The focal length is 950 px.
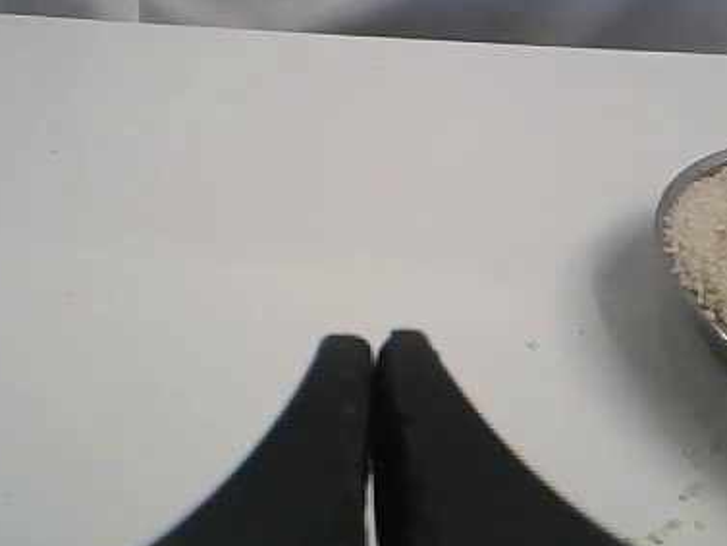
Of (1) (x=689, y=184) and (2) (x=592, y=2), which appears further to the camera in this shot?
(2) (x=592, y=2)

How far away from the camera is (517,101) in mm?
589

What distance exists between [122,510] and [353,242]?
0.174 meters

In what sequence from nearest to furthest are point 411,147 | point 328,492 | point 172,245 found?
point 328,492 → point 172,245 → point 411,147

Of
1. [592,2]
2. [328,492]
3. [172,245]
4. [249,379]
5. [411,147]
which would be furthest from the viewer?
[592,2]

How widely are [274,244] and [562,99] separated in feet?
0.775

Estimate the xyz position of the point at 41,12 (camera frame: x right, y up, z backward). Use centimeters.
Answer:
(-26.2, 21.2, -76.2)

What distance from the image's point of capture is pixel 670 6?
0.813 metres

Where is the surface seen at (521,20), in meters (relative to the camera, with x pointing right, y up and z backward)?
(0.140, 0.223, -0.821)

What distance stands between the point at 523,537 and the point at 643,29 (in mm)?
824

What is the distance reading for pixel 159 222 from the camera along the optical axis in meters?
0.471

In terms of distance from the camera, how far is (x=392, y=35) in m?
0.811

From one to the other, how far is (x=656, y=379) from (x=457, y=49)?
0.333 meters

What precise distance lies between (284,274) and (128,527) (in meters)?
0.143

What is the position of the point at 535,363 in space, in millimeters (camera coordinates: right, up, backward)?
(71, -37, -396)

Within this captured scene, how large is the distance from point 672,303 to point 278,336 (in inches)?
6.89

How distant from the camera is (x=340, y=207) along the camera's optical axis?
1.591 feet

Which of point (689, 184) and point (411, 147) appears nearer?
point (689, 184)

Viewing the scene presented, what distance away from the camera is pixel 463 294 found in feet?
1.411

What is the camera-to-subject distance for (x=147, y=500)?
34.0cm

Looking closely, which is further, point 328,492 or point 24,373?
point 24,373

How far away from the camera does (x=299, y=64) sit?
2.046 ft

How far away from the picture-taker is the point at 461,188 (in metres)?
0.503
